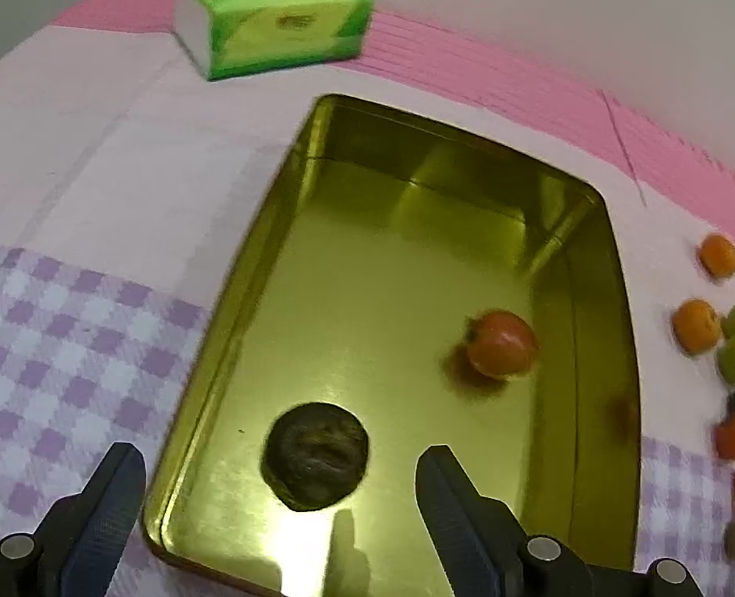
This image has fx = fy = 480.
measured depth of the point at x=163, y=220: 229 mm.
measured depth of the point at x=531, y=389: 226 mm.
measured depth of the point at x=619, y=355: 204 mm.
